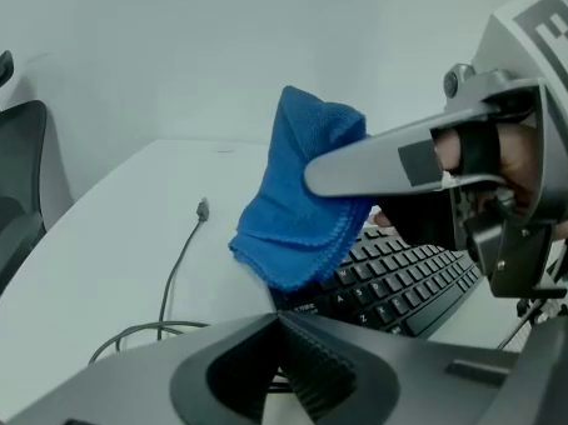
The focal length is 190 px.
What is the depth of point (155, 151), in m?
0.39
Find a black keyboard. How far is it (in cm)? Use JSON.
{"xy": [393, 286], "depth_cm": 14.2}
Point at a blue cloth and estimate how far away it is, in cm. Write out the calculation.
Location: (295, 235)
Endpoints: (263, 180), (367, 216)
Apparent size = √((367 − 263)² + (216 − 180)²) = 110 px
Physical size ≈ 7.7 cm
Depth = focal length × physical size ÷ apparent size = 190 × 7.7 ÷ 110 = 13.3 cm
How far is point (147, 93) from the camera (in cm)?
39.1
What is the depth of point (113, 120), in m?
0.40
